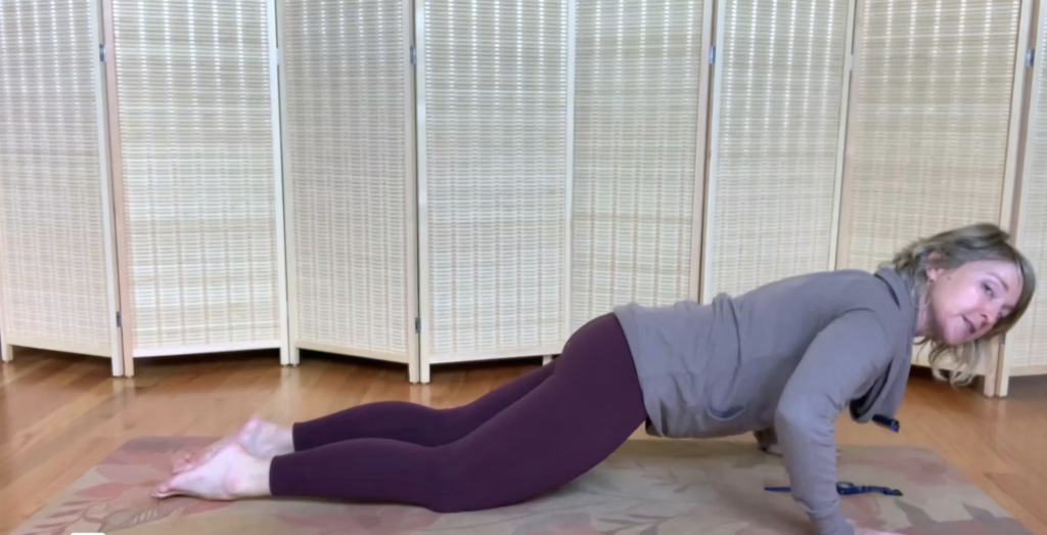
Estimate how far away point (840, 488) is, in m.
1.82
